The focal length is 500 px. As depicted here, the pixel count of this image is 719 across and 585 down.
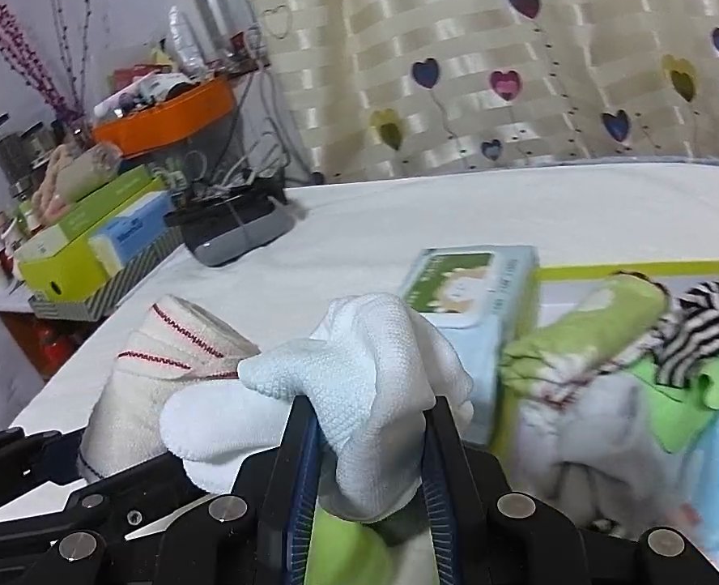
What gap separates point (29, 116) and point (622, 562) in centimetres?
146.0

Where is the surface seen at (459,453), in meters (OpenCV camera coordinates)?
(0.020, 0.032, 0.094)

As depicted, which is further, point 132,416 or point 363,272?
point 363,272

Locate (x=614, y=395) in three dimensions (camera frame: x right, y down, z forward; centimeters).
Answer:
(12.5, 5.1, 21.9)

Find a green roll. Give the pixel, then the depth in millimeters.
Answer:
(587, 327), 244 millimeters

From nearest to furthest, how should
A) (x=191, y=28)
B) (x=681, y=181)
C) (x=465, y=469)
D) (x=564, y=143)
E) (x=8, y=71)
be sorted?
(x=465, y=469)
(x=681, y=181)
(x=564, y=143)
(x=191, y=28)
(x=8, y=71)

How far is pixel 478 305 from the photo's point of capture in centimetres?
29.0

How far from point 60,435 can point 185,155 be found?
839mm

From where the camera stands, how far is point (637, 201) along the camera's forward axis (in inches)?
17.56

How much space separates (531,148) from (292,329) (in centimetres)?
51.9

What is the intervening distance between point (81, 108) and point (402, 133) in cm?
77.2

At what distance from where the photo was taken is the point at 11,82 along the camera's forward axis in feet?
3.26

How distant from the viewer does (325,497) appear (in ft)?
0.38

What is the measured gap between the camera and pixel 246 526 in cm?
7.5

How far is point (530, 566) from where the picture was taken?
6.3 centimetres

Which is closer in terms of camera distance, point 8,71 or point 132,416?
point 132,416

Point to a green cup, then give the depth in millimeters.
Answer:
(348,570), 192 millimeters

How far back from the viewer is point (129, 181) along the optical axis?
30.17 inches

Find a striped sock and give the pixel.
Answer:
(708, 319)

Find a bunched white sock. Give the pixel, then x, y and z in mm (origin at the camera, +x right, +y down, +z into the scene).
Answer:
[368, 392], at (2, 22, 108)

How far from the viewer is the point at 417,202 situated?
0.59 m
